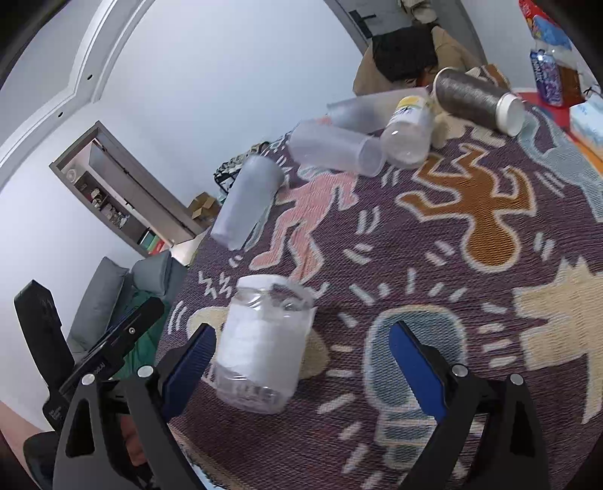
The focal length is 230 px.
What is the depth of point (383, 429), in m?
0.121
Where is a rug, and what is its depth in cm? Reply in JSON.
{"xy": [478, 247], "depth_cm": 15.5}
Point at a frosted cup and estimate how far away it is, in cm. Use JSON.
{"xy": [315, 145], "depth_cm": 32.6}
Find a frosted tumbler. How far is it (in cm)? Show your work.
Pixel: (260, 177)
Edges: (228, 192), (264, 212)
Span in the image = √((264 - 228)² + (212 - 192)²) = 41 px
Physical span ≈ 7.0 cm
Depth = focal length · physical span / span in the image = 230 · 7.0 / 41 = 39.3 cm
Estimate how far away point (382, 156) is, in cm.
27.6
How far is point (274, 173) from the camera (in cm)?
37.7
